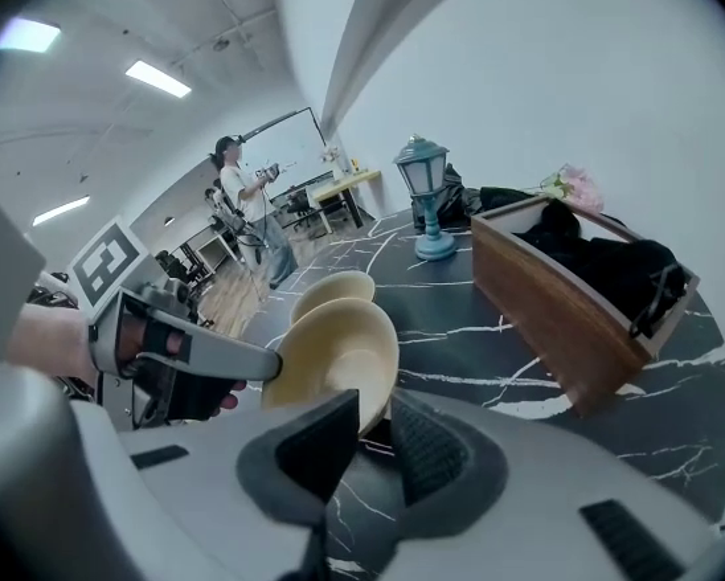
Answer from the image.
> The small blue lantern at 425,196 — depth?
270 millimeters
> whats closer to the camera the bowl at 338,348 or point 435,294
the bowl at 338,348
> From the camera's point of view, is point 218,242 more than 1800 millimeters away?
yes
